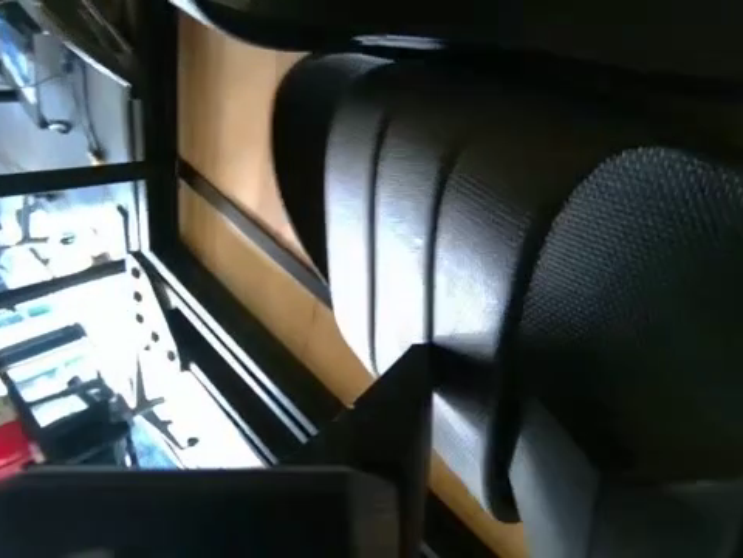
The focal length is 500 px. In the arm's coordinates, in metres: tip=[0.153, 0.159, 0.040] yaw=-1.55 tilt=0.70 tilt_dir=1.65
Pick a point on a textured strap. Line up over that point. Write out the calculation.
Textured strap: pixel (703, 279)
Spot straight below the gripper: (473, 371)
Offset right in the picture ≈ 0.038 m
Offset up in the picture ≈ 0.027 m
Picture right, in the arm's axes = (cos(yaw), sin(yaw)) = (cos(-1.55), sin(-1.55)) = (0.021, -1.000)
Picture up, in the arm's axes = (-sin(yaw), cos(yaw)) = (1.000, 0.021)
Move = offset right * picture right + offset up * picture up = 0.038 * (0.021, -1.000) + 0.027 * (1.000, 0.021) = (0.028, -0.037) m
Target = tip + move = (0.153, 0.159) + (0.028, -0.037) = (0.181, 0.122) m
Distance to move = sqrt(0.028^2 + (-0.037)^2) = 0.046 m
Already lined up (within 0.02 m)? 0.046 >= 0.02, so no
